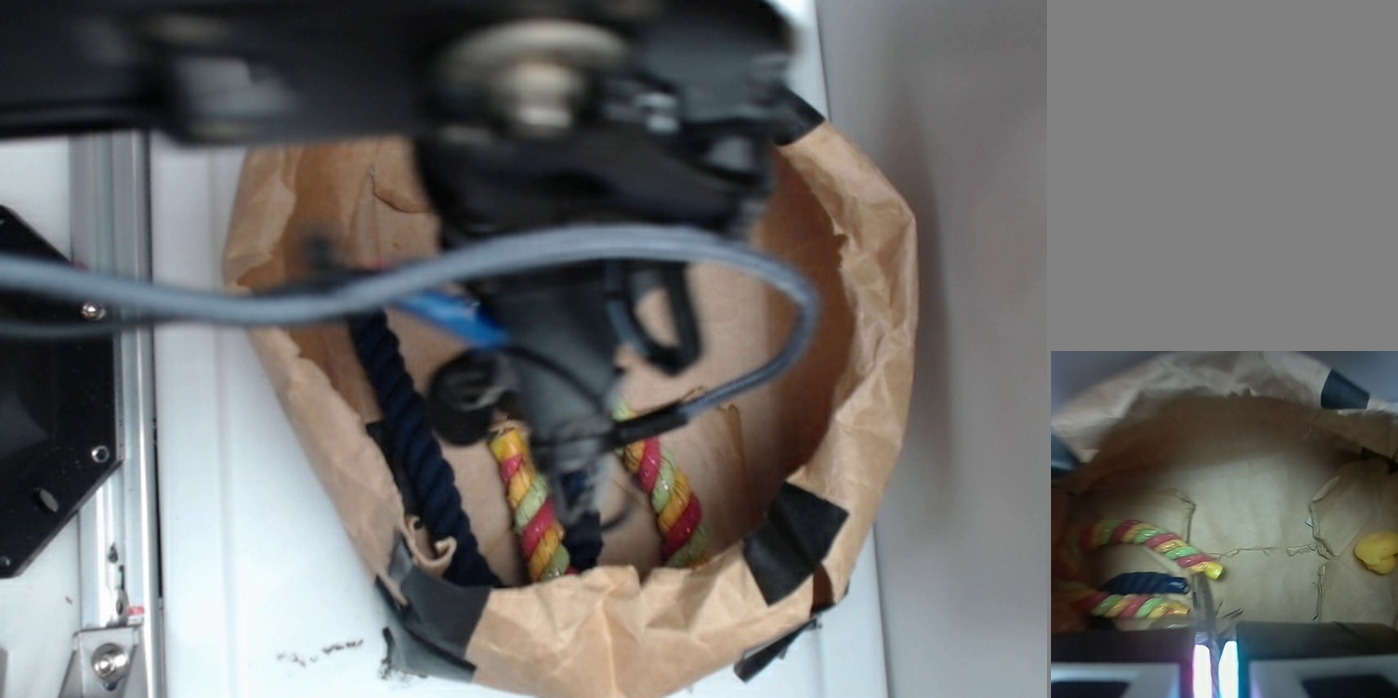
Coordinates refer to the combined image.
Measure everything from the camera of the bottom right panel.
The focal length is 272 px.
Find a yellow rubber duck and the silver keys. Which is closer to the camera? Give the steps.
Yellow rubber duck: at (1381, 551), depth ≈ 18.2 cm
Silver keys: at (1207, 597), depth ≈ 21.5 cm
Comparison: 18.2 < 21.5
Answer: yellow rubber duck
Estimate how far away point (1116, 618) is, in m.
0.206
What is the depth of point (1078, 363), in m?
0.141
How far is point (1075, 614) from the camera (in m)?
0.195
